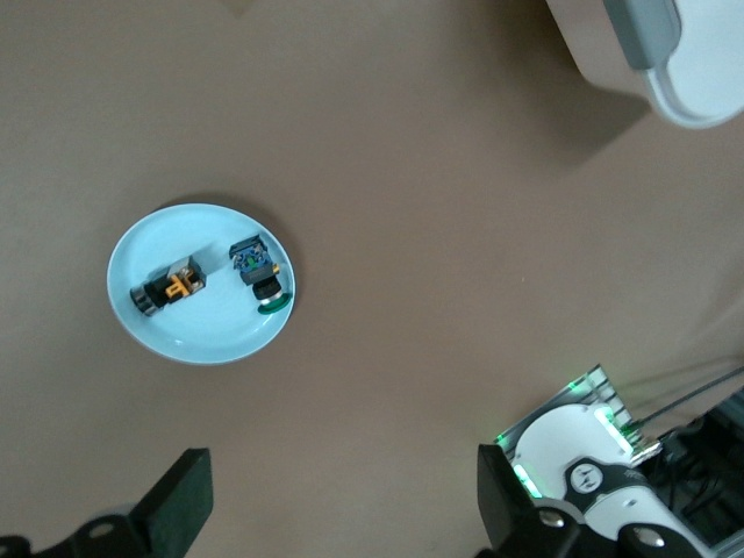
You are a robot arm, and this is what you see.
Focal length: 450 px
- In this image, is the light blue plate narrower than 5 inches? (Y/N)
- N
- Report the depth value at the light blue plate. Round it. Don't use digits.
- twenty inches
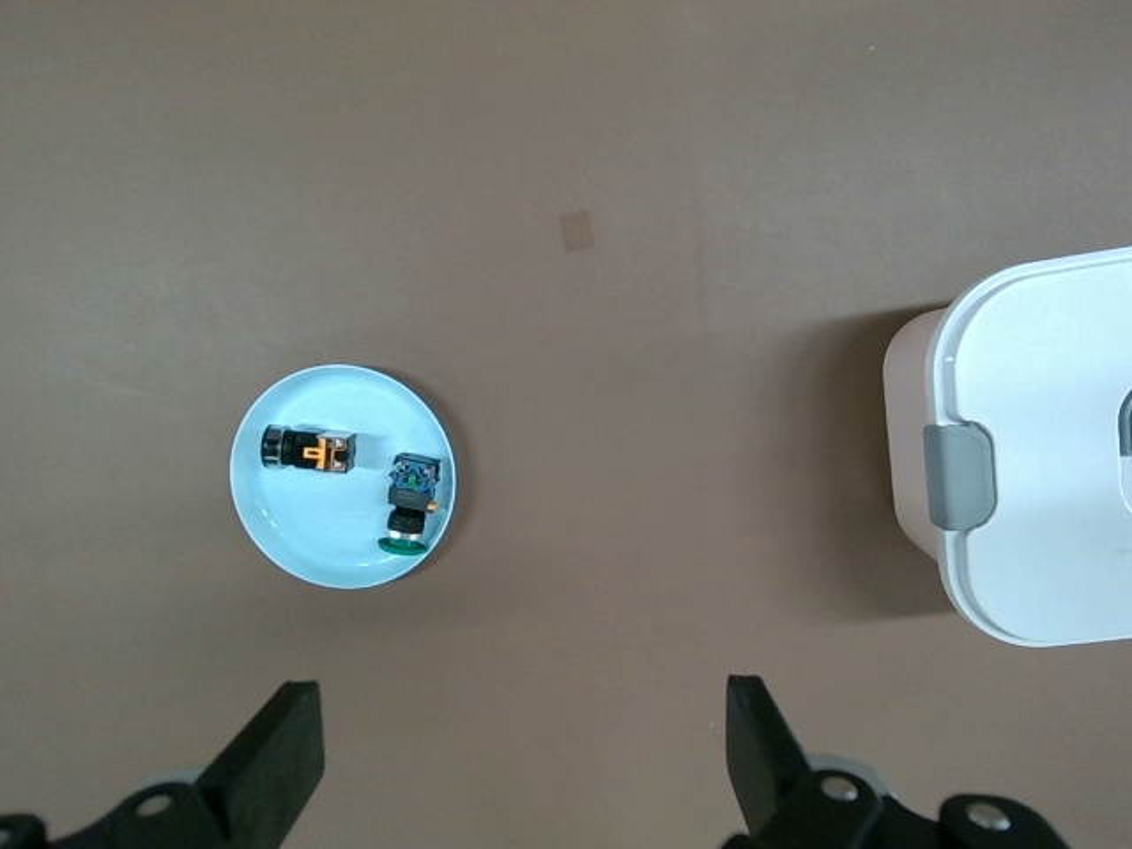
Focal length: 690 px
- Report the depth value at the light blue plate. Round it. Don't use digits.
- twenty-three inches
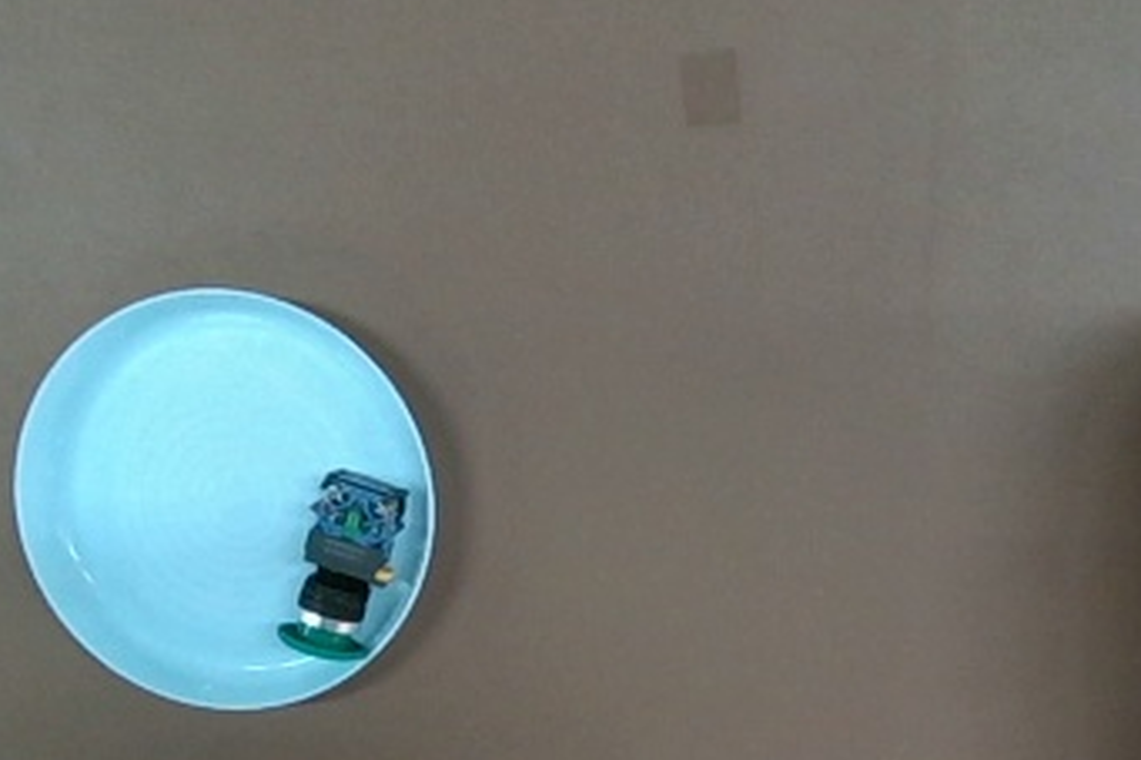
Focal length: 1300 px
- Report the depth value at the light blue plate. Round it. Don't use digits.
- twenty-three inches
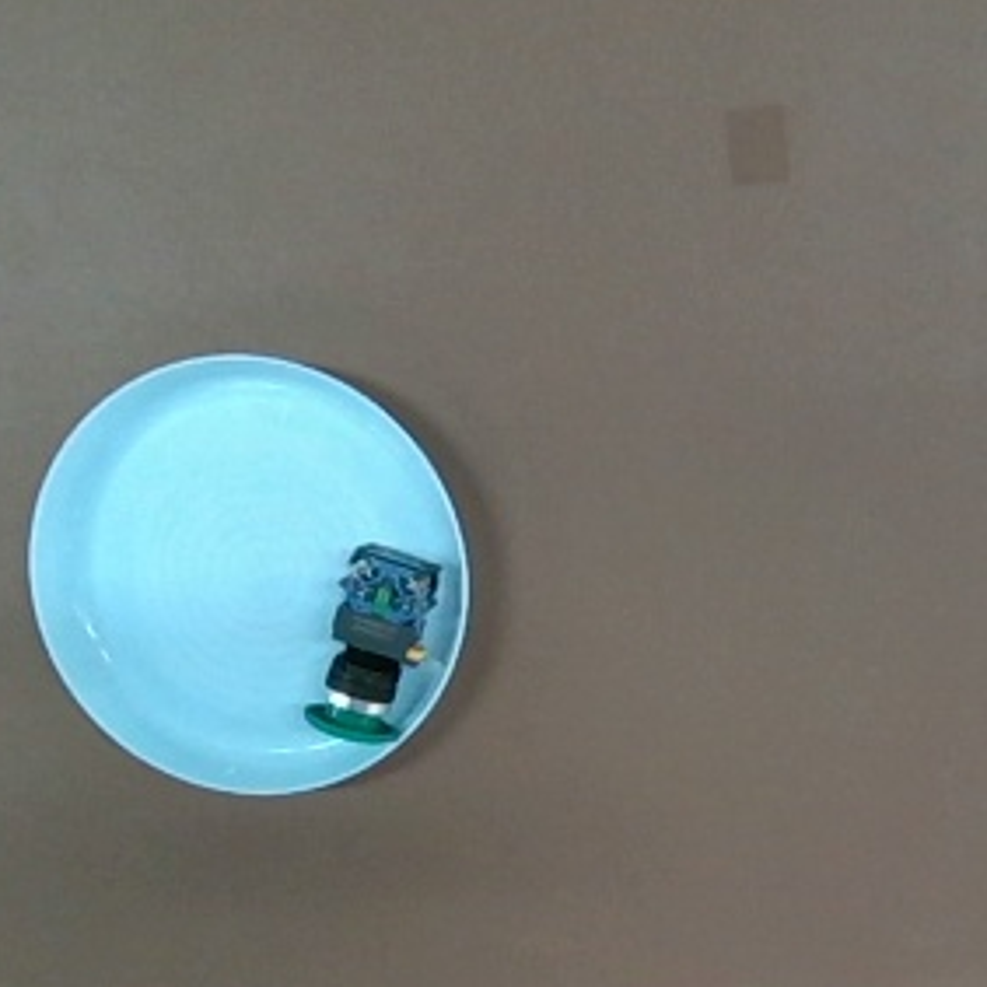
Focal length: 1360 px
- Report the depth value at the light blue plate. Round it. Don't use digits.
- twenty-three inches
